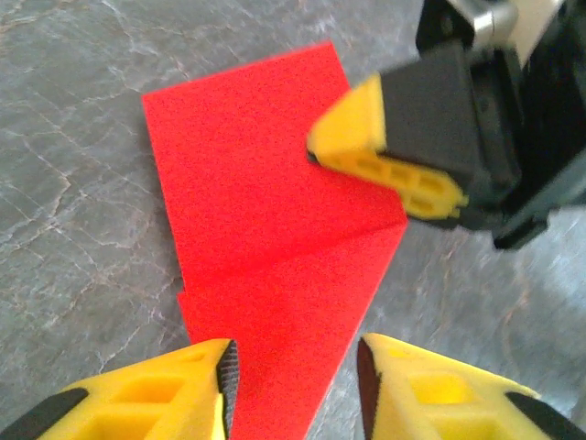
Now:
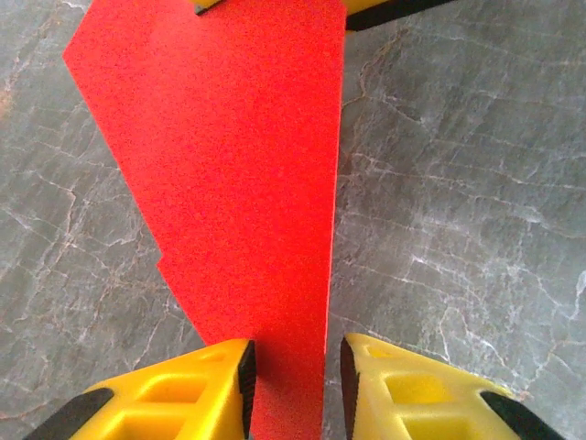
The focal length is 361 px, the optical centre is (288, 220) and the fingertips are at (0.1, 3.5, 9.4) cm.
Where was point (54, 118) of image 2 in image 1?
[58, 95]
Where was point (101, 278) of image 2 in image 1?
[86, 271]
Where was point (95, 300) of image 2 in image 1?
[74, 290]
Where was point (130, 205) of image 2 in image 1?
[132, 216]
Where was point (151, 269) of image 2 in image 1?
[143, 278]
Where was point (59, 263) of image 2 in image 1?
[34, 242]
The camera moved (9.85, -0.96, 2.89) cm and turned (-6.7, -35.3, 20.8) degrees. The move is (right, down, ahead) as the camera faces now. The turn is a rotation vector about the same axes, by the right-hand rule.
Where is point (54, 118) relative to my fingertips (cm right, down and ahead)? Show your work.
In image 1: (58, 95)
Lens distortion: small
Without the rotation = (58, 95) rotated by (6.7, 35.3, -20.8) degrees = (268, 114)
Shift in x = 268 - 54 = 214 px
Pixels from centre = 268 - 288 = -20 px
Depth = (focal length * move right - pixels from centre * move ahead) / shift = (361 * 9.85 - (-20) * 2.89) / 214 = (3555.85 - (-57.8)) / 214 = 3613.65 / 214 = 16.9 cm
Right of the camera = (x - centre x) * depth / focal length = (54 - 288) * 16.9 / 361 = -11.0 cm
Down from the camera = (y - centre y) * depth / focal length = (118 - 220) * 16.9 / 361 = -4.8 cm
From the fingertips = (right, down, depth) - fingertips = (-11.0, -4.8, 16.9) - (0.1, 3.5, 9.4) = (-11.1, -8.3, 7.5) cm
Between the fingers? no
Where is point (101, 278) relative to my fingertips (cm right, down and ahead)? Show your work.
In image 1: (86, 271)
Lens distortion: small
Without the rotation = (86, 271) rotated by (6.7, 35.3, -20.8) degrees = (343, 247)
Shift in x = 343 - 101 = 242 px
Pixels from centre = 343 - 288 = 55 px
Depth = (focal length * move right - pixels from centre * move ahead) / shift = (361 * 9.85 - 55 * 2.89) / 242 = (3555.85 - 158.95) / 242 = 3396.9 / 242 = 14.0 cm
Right of the camera = (x - centre x) * depth / focal length = (101 - 288) * 14.0 / 361 = -7.3 cm
Down from the camera = (y - centre y) * depth / focal length = (278 - 220) * 14.0 / 361 = 2.2 cm
From the fingertips = (right, down, depth) - fingertips = (-7.3, 2.2, 14.0) - (0.1, 3.5, 9.4) = (-7.4, -1.3, 4.6) cm
Between the fingers? no
